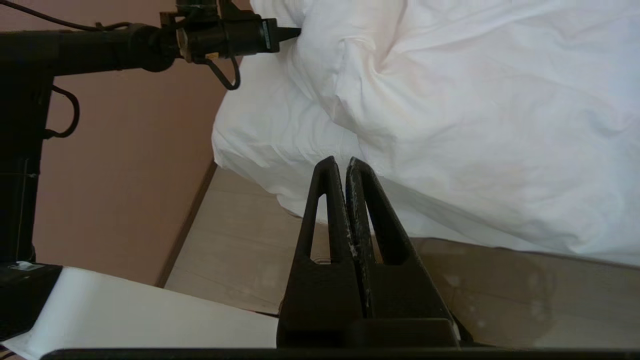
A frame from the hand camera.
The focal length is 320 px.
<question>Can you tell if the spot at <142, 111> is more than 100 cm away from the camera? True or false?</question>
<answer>True</answer>
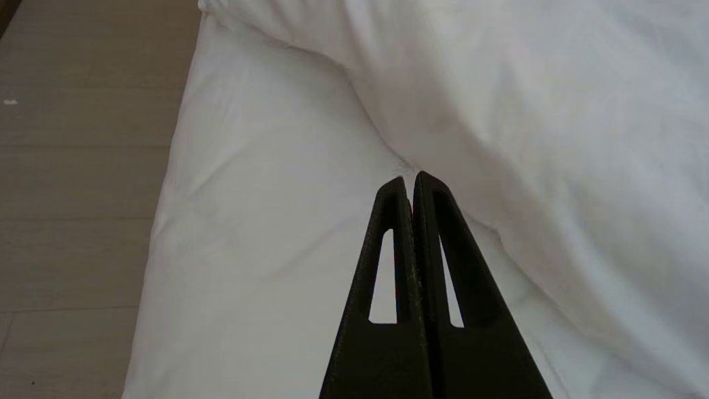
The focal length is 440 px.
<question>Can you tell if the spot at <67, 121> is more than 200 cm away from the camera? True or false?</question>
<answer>False</answer>
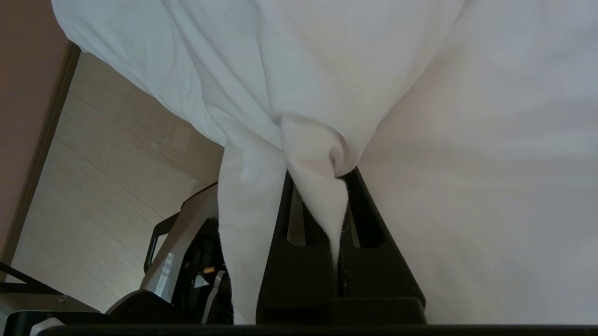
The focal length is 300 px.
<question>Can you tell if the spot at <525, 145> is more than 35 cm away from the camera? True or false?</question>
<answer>False</answer>
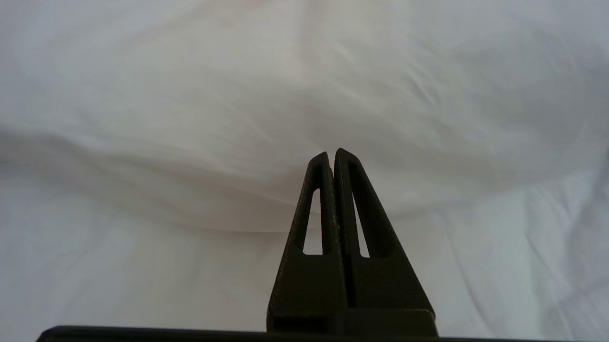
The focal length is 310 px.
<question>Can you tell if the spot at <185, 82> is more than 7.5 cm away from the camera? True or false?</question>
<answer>True</answer>
